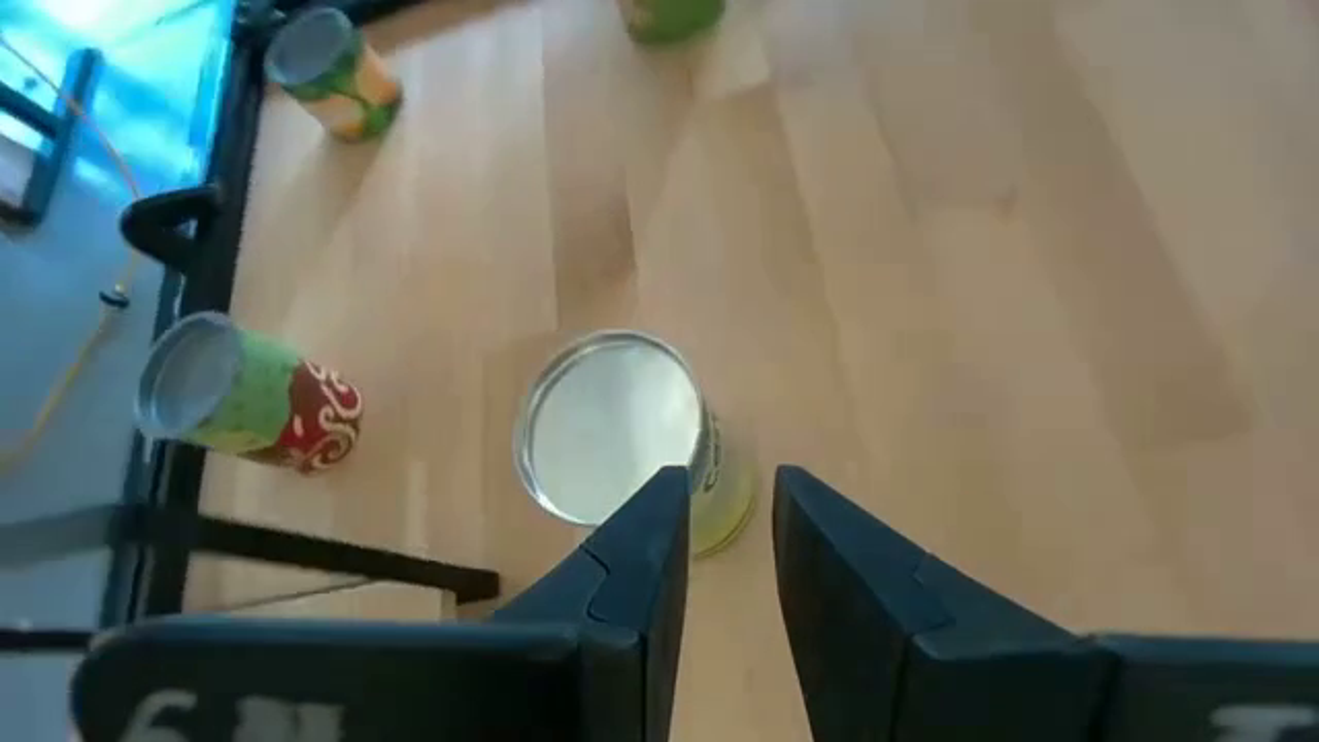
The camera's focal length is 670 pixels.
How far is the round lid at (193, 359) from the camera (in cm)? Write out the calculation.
Physical size ≈ 6.4 cm
Edge pixels: (165, 438), (211, 312)
Size in pixels = √((211 − 165)² + (438 − 312)²) = 134 px
Depth = focal length × physical size ÷ size in pixels = 670 × 6.4 ÷ 134 = 32.0 cm
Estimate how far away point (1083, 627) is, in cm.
24.2
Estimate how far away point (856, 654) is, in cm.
6.9
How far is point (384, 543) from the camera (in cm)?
34.9
